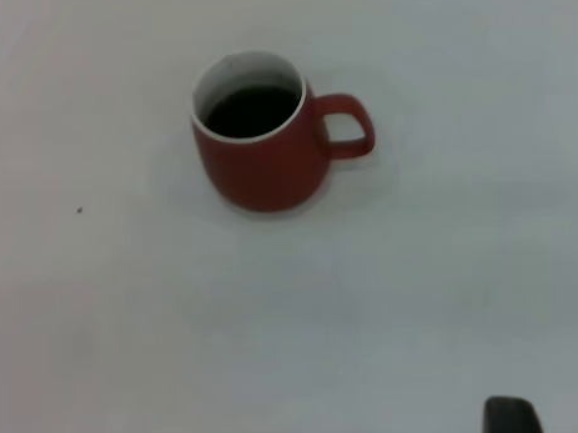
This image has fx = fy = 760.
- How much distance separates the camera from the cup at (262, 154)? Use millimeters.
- The cup at (262, 154) sits about 509 mm away.
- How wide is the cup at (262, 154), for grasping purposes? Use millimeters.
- About 97 mm, judging by the image.
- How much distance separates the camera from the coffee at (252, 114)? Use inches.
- 22.2 in.
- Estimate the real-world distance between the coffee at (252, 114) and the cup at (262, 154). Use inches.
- Roughly 2.6 in in a straight line.
